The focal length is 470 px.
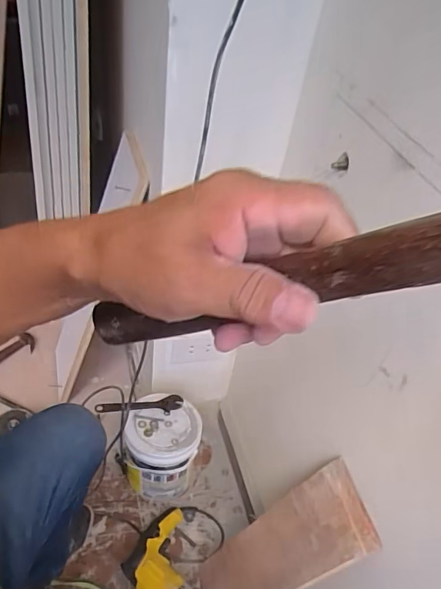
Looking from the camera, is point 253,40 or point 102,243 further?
point 253,40

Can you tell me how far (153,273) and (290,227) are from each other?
2.62 inches

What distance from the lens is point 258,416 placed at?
1170 mm

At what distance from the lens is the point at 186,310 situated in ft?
0.753

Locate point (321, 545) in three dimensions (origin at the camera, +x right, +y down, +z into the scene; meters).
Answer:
(0.147, 0.364, 0.643)

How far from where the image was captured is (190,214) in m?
0.229

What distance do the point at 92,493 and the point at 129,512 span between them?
3.96 inches

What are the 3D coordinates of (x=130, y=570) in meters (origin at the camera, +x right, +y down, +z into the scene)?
(-0.178, 0.563, 0.842)

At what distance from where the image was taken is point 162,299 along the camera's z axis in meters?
0.230

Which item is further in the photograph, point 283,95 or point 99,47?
point 99,47

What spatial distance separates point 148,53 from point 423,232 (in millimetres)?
1122

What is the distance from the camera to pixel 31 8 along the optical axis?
121.4cm

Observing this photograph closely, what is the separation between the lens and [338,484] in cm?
66.4

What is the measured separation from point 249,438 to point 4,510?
0.723 m

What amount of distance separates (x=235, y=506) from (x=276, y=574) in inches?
13.78

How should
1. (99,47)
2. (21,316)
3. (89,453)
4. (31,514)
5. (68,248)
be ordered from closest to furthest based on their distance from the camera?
(68,248), (21,316), (31,514), (89,453), (99,47)

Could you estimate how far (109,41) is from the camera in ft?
3.987

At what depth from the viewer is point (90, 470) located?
2.201 feet

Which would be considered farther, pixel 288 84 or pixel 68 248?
pixel 288 84

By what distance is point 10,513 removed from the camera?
51.5 centimetres

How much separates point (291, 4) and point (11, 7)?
60.38 inches

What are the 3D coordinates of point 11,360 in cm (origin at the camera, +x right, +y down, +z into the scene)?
(-59.5, 18.8, 125.5)

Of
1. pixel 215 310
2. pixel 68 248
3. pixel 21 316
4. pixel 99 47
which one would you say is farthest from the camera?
pixel 99 47
